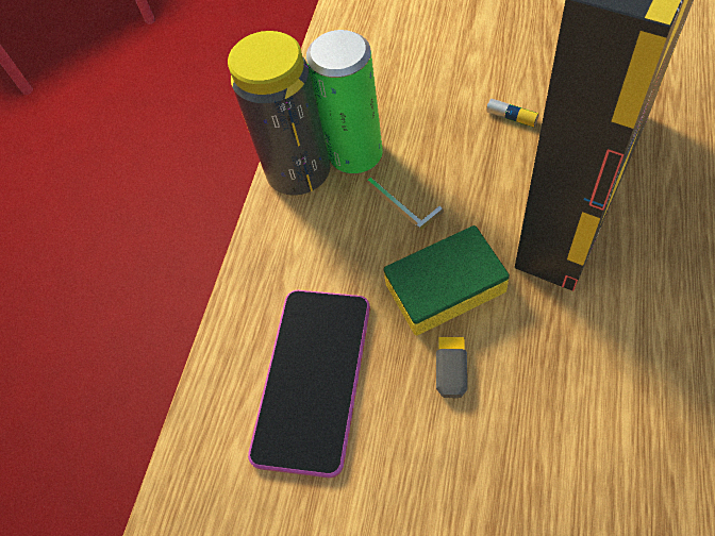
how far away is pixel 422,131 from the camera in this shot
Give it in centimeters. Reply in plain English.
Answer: 66.9 cm, roughly.
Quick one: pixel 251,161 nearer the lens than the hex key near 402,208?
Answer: No
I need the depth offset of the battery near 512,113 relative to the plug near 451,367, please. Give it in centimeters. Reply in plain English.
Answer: 12.3 cm more distance.
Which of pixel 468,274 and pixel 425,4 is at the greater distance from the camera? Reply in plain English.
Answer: Pixel 425,4.
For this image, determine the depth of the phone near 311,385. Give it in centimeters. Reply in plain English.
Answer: The depth is 54.1 cm.
